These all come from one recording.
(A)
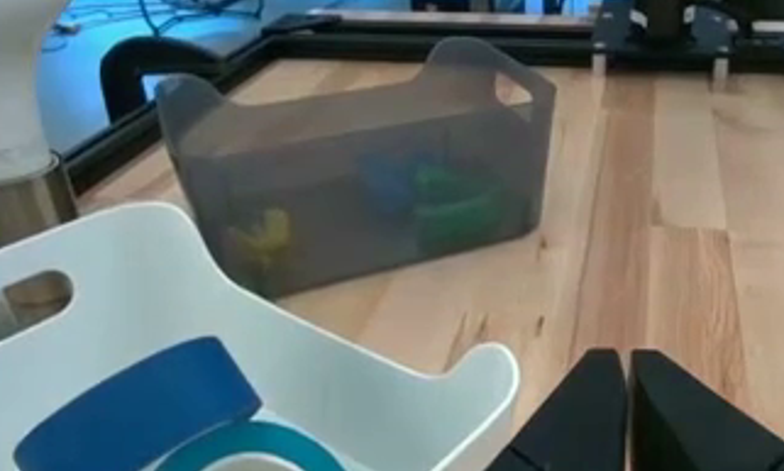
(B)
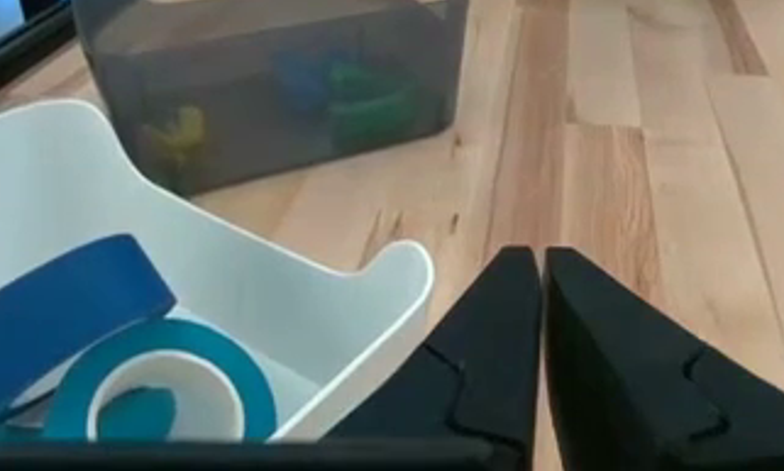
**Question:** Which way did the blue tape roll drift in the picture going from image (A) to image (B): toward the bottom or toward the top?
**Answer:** toward the top

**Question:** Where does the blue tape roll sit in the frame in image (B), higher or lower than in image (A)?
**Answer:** higher

